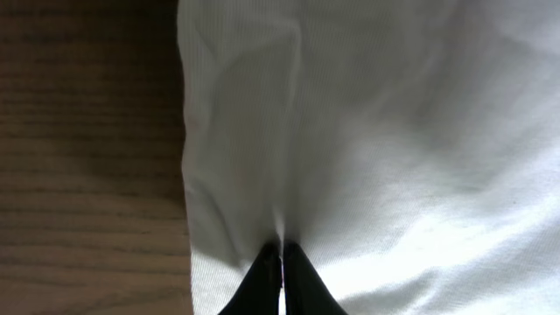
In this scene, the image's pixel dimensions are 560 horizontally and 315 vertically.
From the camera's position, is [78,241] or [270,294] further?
[78,241]

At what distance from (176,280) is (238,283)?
23mm

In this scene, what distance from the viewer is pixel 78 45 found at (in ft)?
0.209

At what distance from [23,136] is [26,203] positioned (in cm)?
2.4

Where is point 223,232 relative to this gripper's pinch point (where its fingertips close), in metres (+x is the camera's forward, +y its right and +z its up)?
(-0.003, -0.018, 0.010)

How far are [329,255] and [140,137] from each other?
2.81 inches

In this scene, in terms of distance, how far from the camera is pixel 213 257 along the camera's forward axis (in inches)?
3.81

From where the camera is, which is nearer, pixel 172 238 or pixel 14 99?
pixel 14 99

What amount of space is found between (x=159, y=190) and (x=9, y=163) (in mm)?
41

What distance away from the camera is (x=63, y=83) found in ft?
0.222

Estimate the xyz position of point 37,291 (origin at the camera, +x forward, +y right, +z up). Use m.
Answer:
(0.105, -0.091, -0.050)

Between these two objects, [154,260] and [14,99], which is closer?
[14,99]

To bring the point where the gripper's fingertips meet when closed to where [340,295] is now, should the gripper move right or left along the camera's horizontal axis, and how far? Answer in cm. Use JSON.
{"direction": "right", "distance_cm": 2.4}

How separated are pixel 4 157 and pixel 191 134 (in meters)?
0.052

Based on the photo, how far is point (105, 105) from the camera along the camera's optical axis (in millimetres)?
70

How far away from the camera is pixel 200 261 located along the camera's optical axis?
9.7cm

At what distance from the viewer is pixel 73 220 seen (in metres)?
0.088

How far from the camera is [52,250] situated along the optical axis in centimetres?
9.5

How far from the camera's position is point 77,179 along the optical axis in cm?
8.1

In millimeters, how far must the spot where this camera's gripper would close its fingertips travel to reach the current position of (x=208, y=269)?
25

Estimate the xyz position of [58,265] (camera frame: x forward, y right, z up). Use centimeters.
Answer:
(9.8, -7.8, -3.8)

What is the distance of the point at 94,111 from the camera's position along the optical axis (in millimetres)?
71

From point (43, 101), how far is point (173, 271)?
6.6 cm

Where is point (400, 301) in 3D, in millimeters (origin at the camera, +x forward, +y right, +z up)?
(109, 46, -55)
